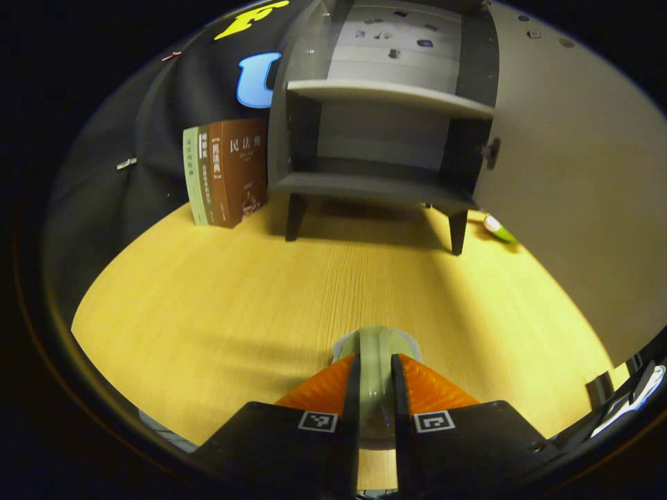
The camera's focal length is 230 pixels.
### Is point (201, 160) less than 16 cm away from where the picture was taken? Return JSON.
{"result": false}

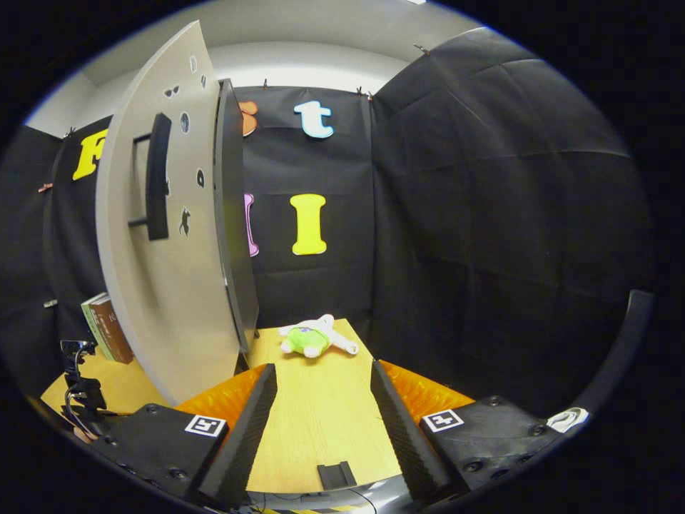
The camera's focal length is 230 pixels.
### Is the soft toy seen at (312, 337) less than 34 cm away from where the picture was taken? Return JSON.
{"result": false}

